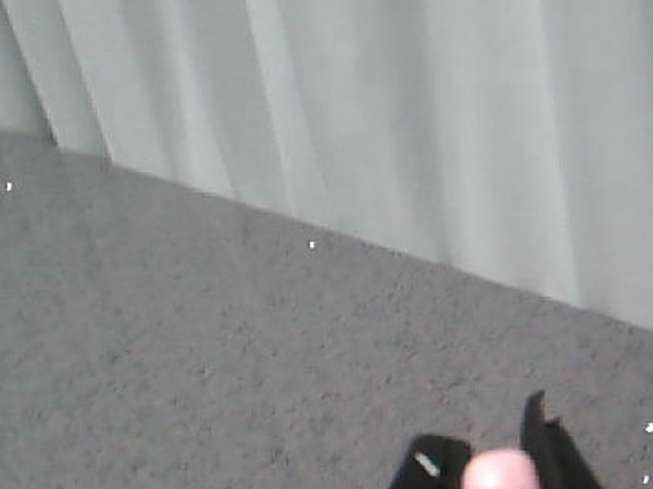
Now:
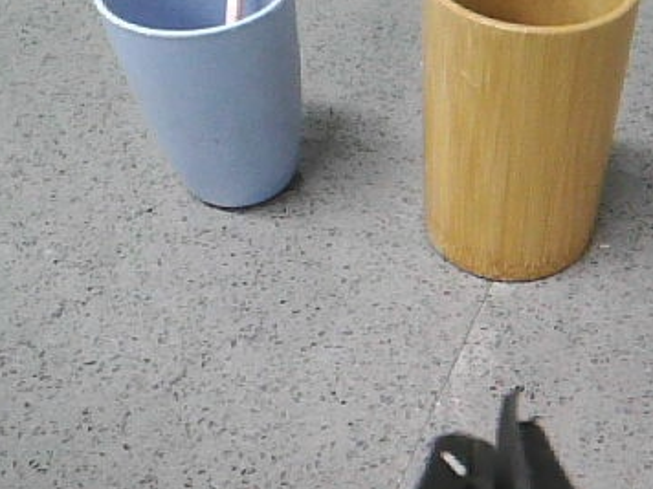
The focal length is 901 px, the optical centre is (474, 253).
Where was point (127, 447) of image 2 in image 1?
out of view
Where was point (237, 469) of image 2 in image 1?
out of view
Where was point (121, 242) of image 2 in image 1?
out of view
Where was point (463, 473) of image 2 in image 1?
on the gripper
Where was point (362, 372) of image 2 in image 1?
out of view
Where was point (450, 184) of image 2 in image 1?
out of view
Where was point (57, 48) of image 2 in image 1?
out of view
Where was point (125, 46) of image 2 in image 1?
out of view
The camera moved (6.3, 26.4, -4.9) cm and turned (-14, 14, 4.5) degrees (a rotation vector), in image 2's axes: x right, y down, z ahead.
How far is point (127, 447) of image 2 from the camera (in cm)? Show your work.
Same point in image 1: out of view, so can't triangulate
Depth by eye ≈ 34.2 cm
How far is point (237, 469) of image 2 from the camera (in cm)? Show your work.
Same point in image 1: out of view, so can't triangulate
Depth by eye ≈ 33.7 cm
